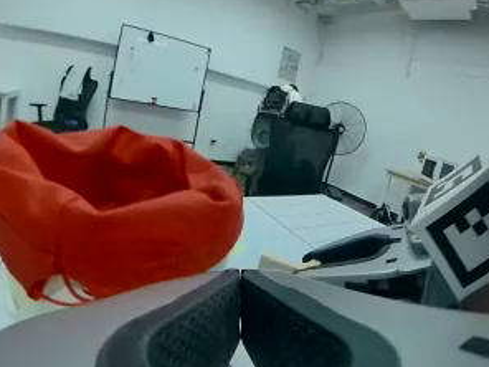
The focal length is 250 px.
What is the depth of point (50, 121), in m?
2.360
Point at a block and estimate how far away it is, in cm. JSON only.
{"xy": [451, 228], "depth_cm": 12.4}
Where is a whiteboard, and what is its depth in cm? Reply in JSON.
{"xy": [161, 70], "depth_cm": 295.5}
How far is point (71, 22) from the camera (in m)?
2.385
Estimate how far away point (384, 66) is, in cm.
343.0
